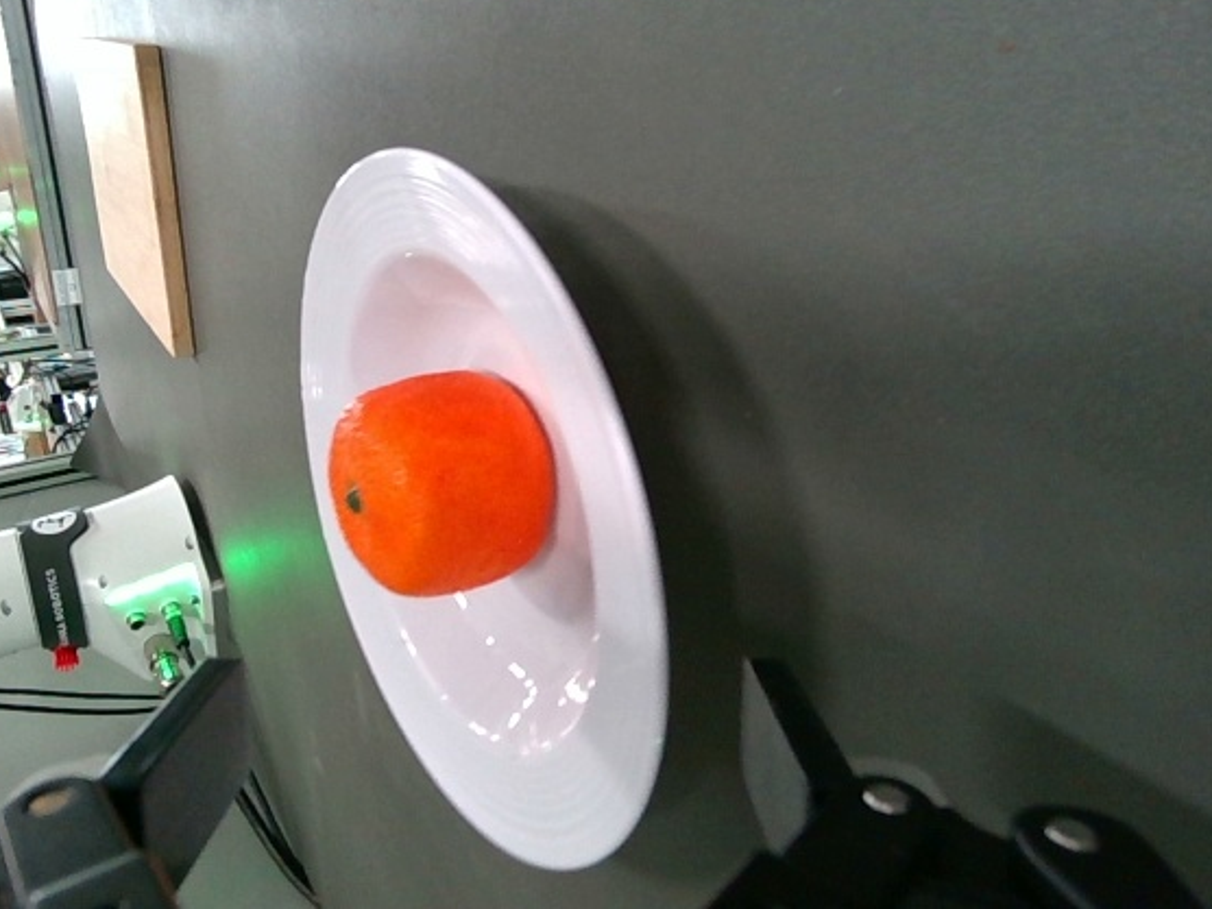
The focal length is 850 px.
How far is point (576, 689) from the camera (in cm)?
23.8
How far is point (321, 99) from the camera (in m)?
0.37
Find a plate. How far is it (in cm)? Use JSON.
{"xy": [524, 685], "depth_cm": 26.8}
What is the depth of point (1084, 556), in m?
0.14
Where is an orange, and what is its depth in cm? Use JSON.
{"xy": [443, 474], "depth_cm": 23.4}
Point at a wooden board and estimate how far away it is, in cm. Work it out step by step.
Position in the image: (118, 75)
Edge pixels: (116, 43), (147, 320)
Span in pixels = sqrt((147 - 116)**2 + (320 - 43)**2) = 279 px
True span ~ 23.0 cm
Distance from the camera = focal length * true span / span in pixels = 850 * 23.0 / 279 = 70.1 cm
